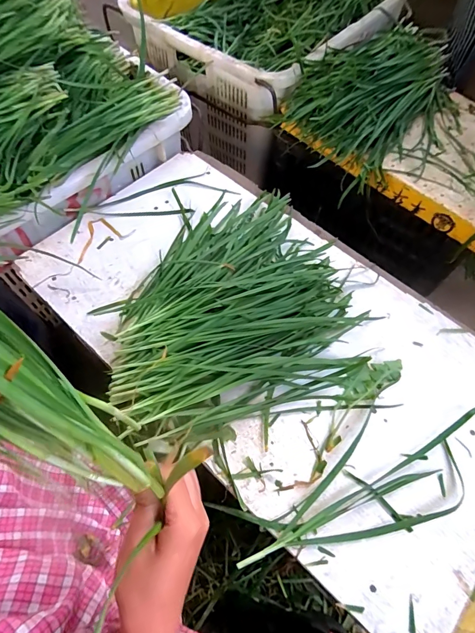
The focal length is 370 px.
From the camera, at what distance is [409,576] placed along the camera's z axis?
1.305 ft

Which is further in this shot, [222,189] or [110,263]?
[222,189]

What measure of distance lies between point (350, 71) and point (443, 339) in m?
0.555

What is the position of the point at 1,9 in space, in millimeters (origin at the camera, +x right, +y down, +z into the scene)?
(-400, -519, 630)

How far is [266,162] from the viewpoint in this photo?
868 millimetres

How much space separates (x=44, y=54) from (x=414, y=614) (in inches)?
36.87

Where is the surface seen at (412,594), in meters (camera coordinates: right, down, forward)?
(0.183, 0.291, 0.390)

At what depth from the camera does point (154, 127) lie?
0.611 meters

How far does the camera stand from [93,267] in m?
0.563

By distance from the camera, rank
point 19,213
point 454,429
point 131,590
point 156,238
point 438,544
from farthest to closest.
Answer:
1. point 156,238
2. point 19,213
3. point 454,429
4. point 438,544
5. point 131,590

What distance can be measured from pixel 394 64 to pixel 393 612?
2.897 feet

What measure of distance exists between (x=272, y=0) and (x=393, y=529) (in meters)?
1.204

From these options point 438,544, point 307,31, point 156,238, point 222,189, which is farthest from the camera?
point 307,31

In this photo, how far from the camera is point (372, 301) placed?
0.557 meters

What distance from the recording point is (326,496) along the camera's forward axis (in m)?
0.431

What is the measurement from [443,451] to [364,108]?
603mm

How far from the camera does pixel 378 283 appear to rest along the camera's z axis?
1.883 feet

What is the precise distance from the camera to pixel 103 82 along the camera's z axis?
65.0 centimetres

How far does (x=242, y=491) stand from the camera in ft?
1.412

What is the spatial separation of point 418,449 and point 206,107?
0.822 m

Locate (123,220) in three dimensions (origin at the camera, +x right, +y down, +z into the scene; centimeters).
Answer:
(-18.7, -15.8, 61.2)

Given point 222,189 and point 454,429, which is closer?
point 454,429

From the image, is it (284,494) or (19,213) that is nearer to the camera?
(284,494)
